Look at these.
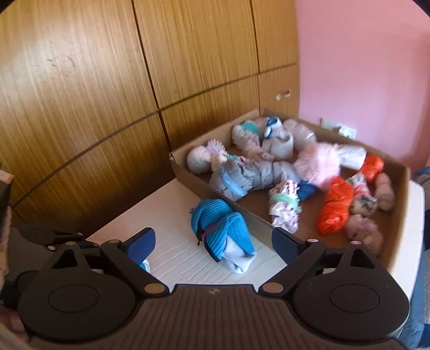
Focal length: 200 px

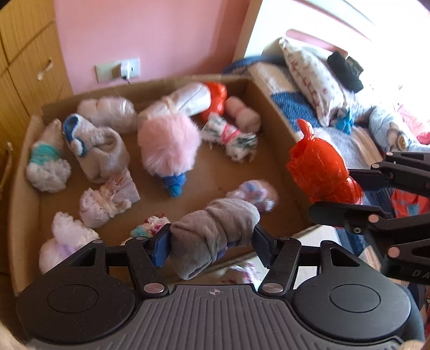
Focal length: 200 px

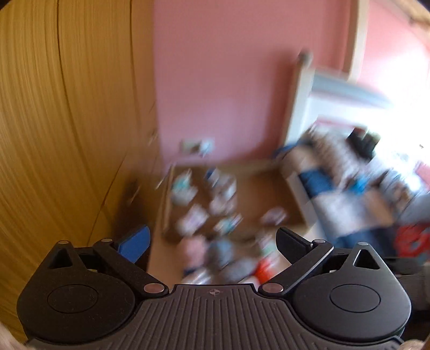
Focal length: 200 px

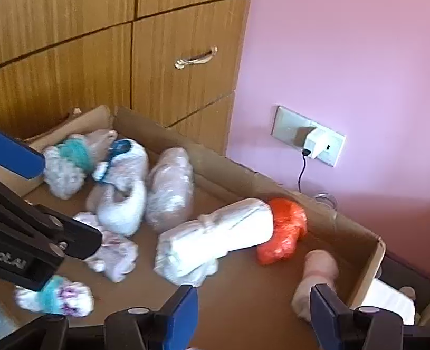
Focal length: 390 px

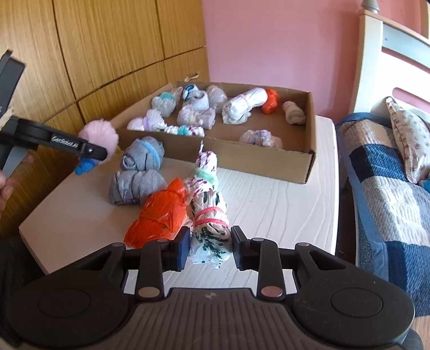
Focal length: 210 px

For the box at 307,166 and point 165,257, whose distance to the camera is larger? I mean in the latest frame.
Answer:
the box at 307,166
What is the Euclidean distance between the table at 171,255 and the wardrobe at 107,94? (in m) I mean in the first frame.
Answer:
approximately 0.265 m
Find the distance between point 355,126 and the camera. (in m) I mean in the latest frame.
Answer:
approximately 0.624 m
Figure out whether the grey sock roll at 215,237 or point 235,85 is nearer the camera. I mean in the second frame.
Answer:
the grey sock roll at 215,237
